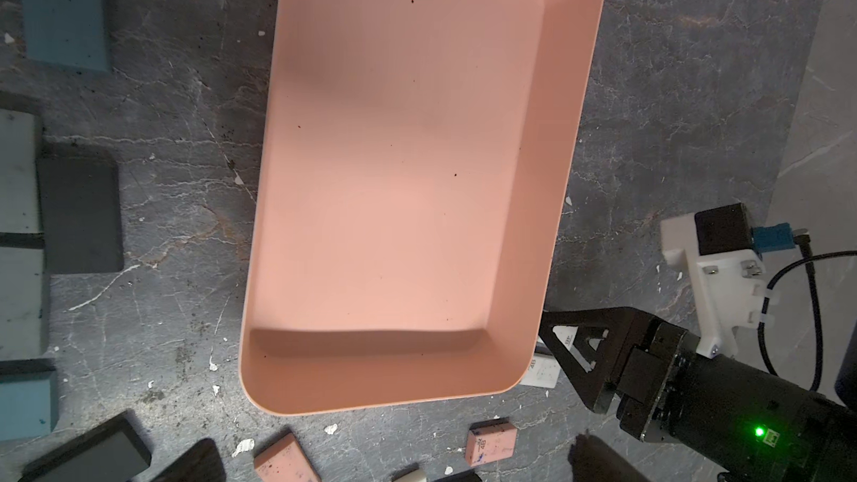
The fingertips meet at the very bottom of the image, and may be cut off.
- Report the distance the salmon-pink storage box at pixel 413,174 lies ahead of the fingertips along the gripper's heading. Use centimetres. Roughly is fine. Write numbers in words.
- sixteen centimetres
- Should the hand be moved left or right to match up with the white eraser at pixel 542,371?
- right
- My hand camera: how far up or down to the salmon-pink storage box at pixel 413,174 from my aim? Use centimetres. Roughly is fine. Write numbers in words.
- up three centimetres
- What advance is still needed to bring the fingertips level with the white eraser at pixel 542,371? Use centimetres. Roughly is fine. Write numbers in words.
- sixteen centimetres
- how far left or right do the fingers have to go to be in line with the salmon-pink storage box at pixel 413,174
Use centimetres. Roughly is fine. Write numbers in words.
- right one centimetre
